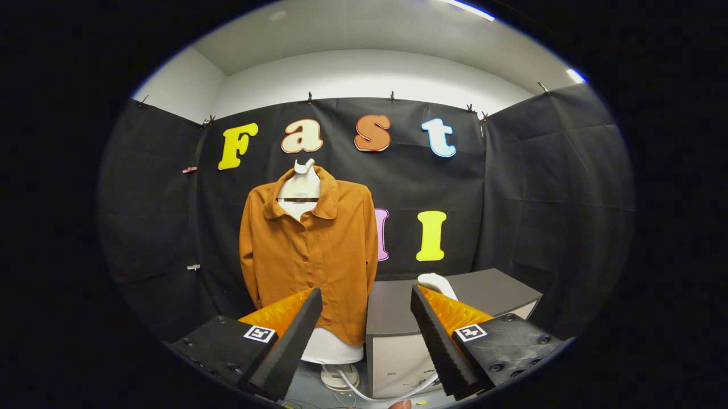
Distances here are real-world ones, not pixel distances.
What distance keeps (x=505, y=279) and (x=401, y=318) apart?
40.9 centimetres

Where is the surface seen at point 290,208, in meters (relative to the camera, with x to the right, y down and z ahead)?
(-0.222, -0.013, 0.495)

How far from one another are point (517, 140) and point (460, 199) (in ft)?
1.908

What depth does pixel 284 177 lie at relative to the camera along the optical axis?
502 millimetres

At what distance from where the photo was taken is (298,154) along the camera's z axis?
879 mm

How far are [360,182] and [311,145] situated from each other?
344 millimetres

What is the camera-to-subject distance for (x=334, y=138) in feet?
2.937

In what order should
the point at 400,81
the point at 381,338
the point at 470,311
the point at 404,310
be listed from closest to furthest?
1. the point at 470,311
2. the point at 381,338
3. the point at 404,310
4. the point at 400,81

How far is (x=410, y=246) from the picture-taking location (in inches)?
36.84

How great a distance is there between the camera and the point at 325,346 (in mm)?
438

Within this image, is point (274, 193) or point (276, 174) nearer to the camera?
point (274, 193)

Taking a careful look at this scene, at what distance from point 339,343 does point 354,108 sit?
1240 mm

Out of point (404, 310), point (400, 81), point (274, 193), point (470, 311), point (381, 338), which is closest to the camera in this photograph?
point (470, 311)

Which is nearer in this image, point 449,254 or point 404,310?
point 404,310

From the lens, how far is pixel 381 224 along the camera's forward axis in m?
0.925

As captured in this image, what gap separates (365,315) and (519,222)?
93.1 cm

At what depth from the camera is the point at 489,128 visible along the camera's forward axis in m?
0.924

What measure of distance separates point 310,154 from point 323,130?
0.556 ft

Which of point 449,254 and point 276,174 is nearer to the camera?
point 276,174

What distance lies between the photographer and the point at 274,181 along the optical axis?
0.863 m

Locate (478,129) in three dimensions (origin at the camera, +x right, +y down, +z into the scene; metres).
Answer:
(0.708, -0.614, 0.943)

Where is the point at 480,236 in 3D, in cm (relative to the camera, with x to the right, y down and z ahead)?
(66.5, 16.7, 96.4)

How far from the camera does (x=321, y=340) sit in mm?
449
